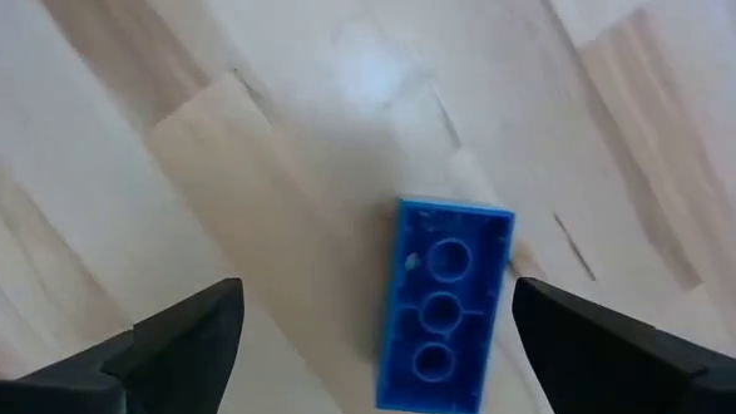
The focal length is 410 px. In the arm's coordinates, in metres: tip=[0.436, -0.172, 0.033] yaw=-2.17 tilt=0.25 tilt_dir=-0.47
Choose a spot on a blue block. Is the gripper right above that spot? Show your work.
Blue block: pixel (453, 236)
Going straight down, the gripper lands at: (374, 271)
Offset right in the picture ≈ 0.021 m
Offset up in the picture ≈ 0.015 m
Picture right, in the arm's axes = (cos(yaw), sin(yaw)) = (cos(-2.17), sin(-2.17)) = (-0.564, -0.826)
Picture up, in the arm's axes = (-sin(yaw), cos(yaw)) = (0.826, -0.564)
Move = offset right × picture right + offset up × picture up = 0.021 × (-0.564, -0.826) + 0.015 × (0.826, -0.564) = (0.001, -0.026) m
New position = tip + move = (0.436, -0.172) + (0.001, -0.026) = (0.437, -0.198) m
Length of the move = √(0.001² + (-0.026)²) = 0.026 m
Lined up (within 0.02 m)? 0.026 ≥ 0.02, so no
